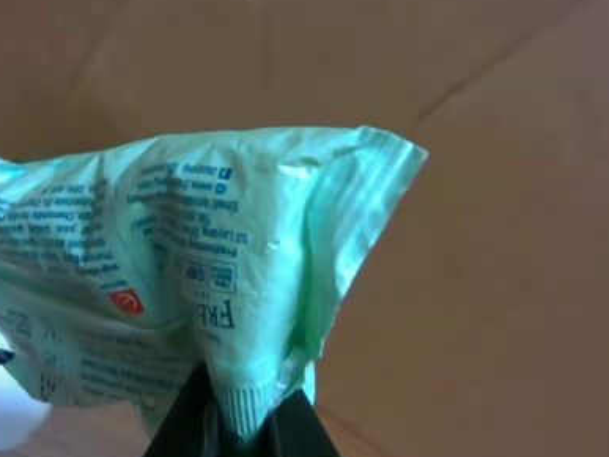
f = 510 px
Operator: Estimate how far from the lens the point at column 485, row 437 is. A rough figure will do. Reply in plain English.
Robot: I'd say 41 centimeters.
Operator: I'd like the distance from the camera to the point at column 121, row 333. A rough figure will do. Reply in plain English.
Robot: Close to 10 centimeters.
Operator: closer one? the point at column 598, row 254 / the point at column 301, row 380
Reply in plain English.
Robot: The point at column 301, row 380, it seems.
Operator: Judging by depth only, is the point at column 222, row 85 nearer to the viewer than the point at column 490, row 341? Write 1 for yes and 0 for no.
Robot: 1
